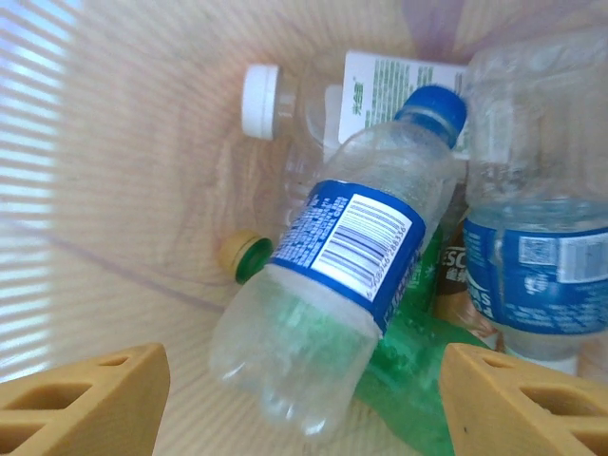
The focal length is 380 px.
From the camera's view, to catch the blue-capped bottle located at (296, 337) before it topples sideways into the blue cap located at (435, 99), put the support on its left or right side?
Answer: right
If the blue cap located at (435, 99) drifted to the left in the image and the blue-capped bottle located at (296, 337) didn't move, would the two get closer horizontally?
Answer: yes
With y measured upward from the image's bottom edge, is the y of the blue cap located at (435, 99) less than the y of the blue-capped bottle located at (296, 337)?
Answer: no
